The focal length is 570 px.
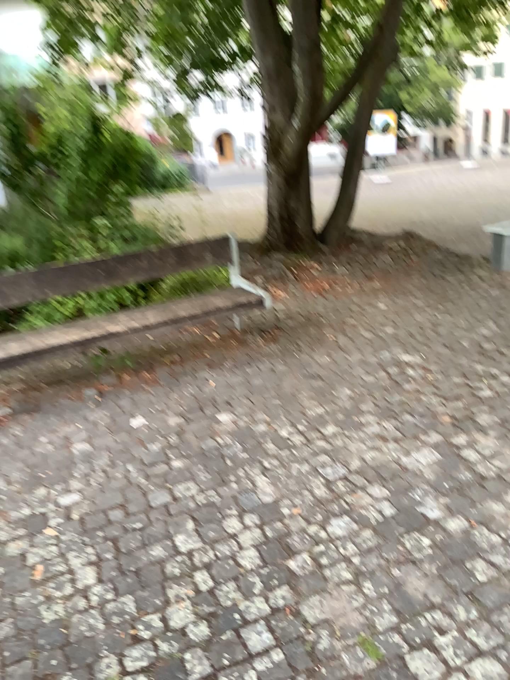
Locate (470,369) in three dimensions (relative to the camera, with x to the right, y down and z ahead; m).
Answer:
(1.27, 0.19, 3.36)

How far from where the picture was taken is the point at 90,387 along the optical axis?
3.53 metres

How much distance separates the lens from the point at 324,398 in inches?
124

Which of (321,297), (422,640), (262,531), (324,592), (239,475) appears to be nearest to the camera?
(422,640)

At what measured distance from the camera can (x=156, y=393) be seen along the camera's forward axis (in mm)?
3391

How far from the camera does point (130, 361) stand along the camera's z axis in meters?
3.90

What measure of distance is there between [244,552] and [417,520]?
665 mm

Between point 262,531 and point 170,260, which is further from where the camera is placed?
point 170,260

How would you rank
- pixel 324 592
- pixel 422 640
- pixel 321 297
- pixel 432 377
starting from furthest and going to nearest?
pixel 321 297
pixel 432 377
pixel 324 592
pixel 422 640

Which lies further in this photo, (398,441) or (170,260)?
(170,260)

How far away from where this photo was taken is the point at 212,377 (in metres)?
3.55

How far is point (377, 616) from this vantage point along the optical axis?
1751 millimetres

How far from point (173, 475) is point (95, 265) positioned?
1.83 metres

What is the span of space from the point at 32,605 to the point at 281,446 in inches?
49.3

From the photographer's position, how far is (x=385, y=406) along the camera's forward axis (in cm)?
300

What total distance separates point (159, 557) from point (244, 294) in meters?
2.18

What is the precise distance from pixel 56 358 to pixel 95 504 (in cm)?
183

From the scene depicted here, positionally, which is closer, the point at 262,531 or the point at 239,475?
the point at 262,531

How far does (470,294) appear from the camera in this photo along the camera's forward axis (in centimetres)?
474

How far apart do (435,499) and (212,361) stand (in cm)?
192

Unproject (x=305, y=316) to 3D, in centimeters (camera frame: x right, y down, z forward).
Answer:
(39, -17, 451)

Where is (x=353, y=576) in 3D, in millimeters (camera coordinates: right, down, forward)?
(328, 804, 1909)

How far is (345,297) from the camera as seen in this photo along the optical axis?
4.93 meters
